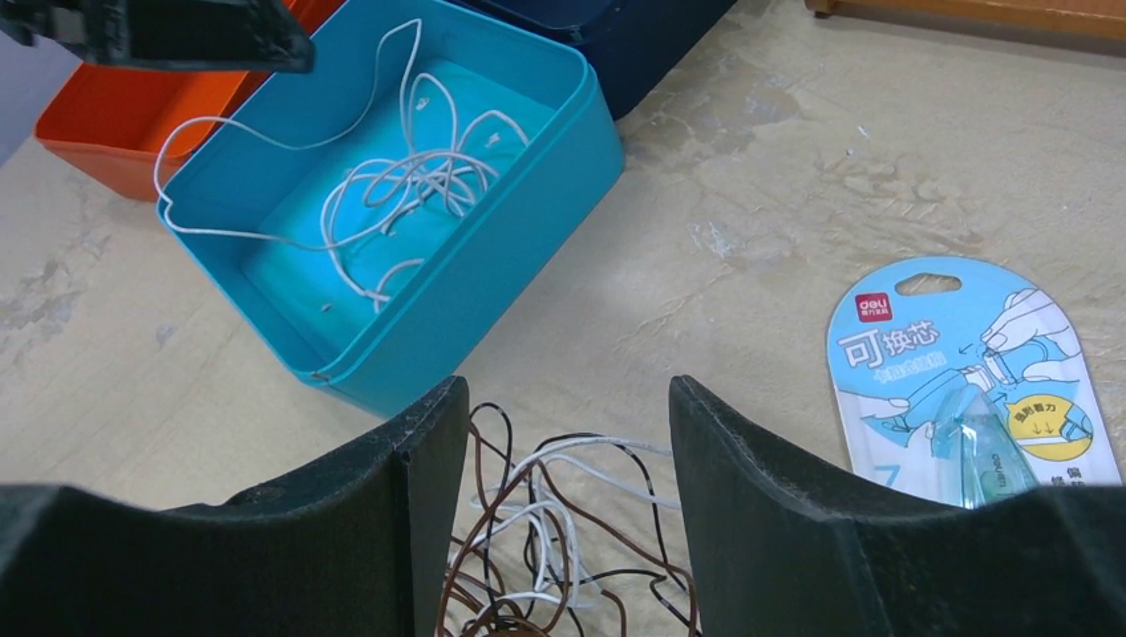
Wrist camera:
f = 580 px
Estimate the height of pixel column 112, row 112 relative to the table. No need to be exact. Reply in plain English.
Relative to the table, the height of pixel column 112, row 112 is 31 mm.

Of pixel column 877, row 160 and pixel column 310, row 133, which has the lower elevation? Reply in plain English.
Of pixel column 877, row 160 and pixel column 310, row 133, pixel column 877, row 160 is lower.

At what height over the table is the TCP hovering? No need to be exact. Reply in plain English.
To bring its tips level with the table, the hand must descend 91 mm.

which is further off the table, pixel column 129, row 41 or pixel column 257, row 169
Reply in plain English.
The one that's higher is pixel column 129, row 41.

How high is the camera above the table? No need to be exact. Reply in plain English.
The lens's height over the table is 225 mm.

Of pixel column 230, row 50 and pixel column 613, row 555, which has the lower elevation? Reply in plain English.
Of pixel column 230, row 50 and pixel column 613, row 555, pixel column 613, row 555 is lower.

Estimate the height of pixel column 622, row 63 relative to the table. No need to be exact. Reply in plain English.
Pixel column 622, row 63 is 30 mm above the table.

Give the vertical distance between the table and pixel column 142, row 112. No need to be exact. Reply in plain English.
Pixel column 142, row 112 is 15 mm above the table.

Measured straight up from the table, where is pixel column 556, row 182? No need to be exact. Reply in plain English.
Measured up from the table, pixel column 556, row 182 is at 34 mm.

